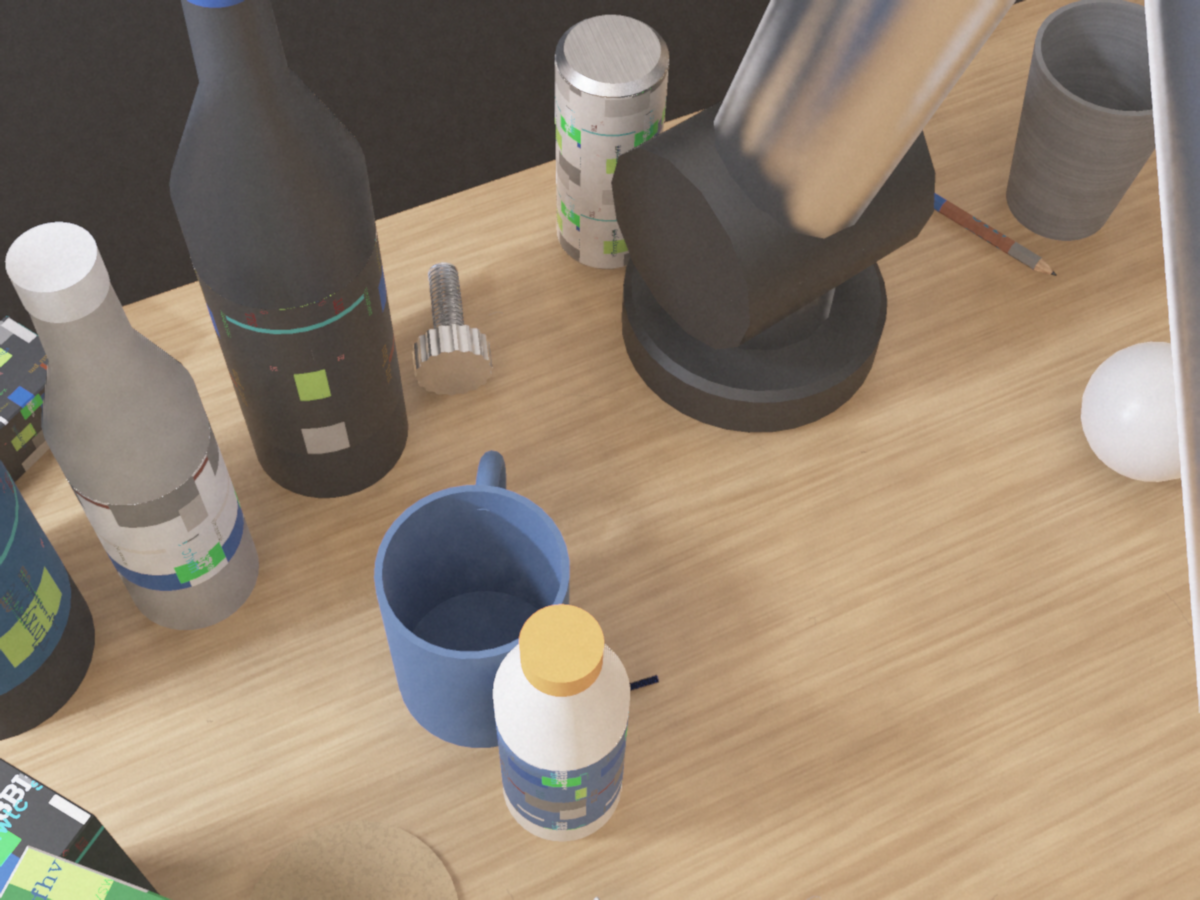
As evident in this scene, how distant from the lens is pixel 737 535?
28.51 inches

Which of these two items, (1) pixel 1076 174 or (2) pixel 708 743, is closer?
(2) pixel 708 743

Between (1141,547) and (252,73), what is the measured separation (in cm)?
46.2

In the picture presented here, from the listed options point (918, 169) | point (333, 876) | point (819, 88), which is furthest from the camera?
point (918, 169)

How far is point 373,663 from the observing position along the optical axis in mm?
686

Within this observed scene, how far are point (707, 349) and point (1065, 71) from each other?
0.251 m

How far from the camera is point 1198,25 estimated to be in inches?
11.55

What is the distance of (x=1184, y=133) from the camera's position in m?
0.297

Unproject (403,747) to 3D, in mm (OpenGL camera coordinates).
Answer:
(-86, -130, -665)

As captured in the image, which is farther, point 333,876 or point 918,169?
point 918,169

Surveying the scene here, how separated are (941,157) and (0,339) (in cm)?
50.7

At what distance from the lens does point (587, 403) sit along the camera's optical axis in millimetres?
762

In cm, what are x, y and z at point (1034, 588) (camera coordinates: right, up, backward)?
(20.3, -6.5, -71.2)

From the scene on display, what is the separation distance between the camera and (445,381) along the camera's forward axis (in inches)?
29.61

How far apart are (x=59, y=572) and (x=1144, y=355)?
19.51 inches

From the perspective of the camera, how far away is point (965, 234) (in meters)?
0.825

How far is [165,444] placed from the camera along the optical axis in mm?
578
